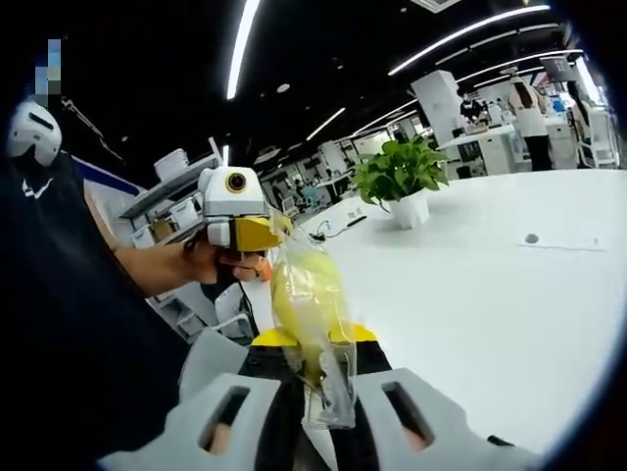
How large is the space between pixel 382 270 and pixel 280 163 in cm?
573.5

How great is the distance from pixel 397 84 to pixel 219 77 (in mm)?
4775

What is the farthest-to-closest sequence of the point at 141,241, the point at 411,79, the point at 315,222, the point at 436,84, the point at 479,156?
the point at 411,79, the point at 436,84, the point at 479,156, the point at 141,241, the point at 315,222

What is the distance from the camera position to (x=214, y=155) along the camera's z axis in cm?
191.2

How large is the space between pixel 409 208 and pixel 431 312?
41.6cm

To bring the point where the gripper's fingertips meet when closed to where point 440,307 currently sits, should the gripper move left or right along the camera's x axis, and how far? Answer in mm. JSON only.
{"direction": "right", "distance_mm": 231}

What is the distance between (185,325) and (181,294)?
1.36m

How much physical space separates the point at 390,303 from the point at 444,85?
5792 millimetres

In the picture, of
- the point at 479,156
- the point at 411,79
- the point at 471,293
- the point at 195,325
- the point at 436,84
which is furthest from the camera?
the point at 411,79

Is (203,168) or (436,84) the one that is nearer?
(203,168)

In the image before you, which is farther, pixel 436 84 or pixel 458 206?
pixel 436 84

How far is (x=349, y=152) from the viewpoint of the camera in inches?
222.46

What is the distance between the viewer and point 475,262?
1.205ft

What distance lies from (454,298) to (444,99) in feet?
18.73

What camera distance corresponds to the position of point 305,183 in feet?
19.49

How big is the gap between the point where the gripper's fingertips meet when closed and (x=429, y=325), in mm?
288

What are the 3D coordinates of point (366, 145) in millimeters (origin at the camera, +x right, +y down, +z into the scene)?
(1495, -2488, 5484)

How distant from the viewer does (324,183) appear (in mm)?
5794

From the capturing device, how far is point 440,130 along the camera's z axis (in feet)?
13.91

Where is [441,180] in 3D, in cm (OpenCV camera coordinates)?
(45.0, -18.4, 62.2)

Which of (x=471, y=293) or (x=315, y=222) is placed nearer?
(x=471, y=293)

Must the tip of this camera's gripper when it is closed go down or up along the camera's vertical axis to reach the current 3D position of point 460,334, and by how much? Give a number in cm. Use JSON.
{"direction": "down", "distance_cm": 11.3}

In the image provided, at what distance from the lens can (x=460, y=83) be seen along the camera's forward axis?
3.59 m

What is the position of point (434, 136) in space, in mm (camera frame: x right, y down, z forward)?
(3244, -2579, 4506)

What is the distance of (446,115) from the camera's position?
12.719 feet

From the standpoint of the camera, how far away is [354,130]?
538.6cm

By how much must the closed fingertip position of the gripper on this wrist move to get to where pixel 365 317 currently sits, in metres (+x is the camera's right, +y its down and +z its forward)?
(0.099, 0.132, 0.287)
